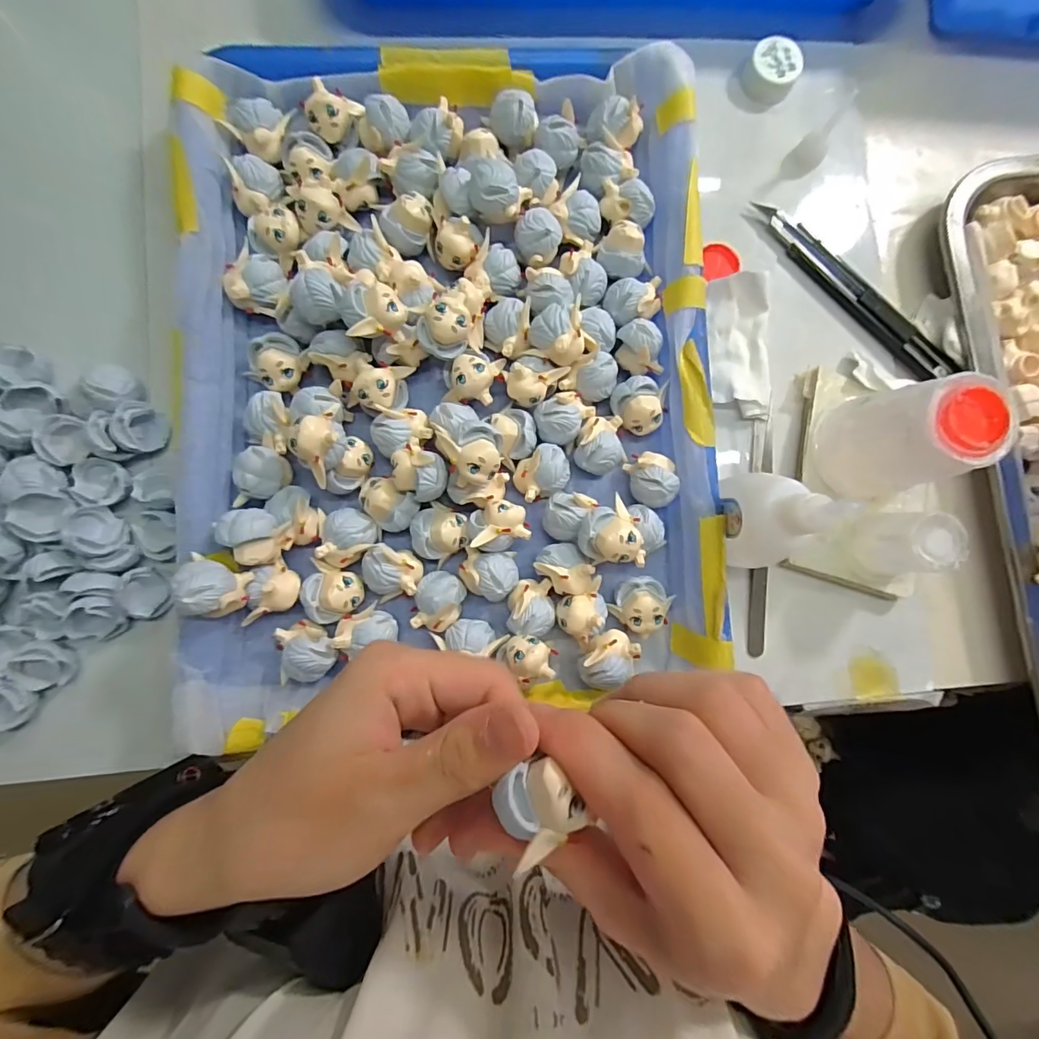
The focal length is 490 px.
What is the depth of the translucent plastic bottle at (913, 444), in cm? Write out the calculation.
Edge pixels: (813, 466), (1011, 402)
Actual span ~ 9.7 cm
Apparent span = sqrt((1011 - 813)**2 + (466 - 402)**2) = 208 px
Distance = focal length * actual span / apparent span = 490 * 9.7 / 208 = 22.9 cm
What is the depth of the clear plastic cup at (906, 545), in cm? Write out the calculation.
Edge pixels: (843, 545), (968, 545)
Actual span ~ 6.2 cm
Apparent span = 968 - 843 = 125 px
Distance = focal length * actual span / apparent span = 490 * 6.2 / 125 = 24.3 cm
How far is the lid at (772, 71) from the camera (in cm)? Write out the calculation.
Edge pixels: (790, 38), (753, 101)
Actual span ~ 4.1 cm
Apparent span = sqrt((790 - 753)**2 + (101 - 38)**2) = 73 px
Distance = focal length * actual span / apparent span = 490 * 4.1 / 73 = 27.5 cm
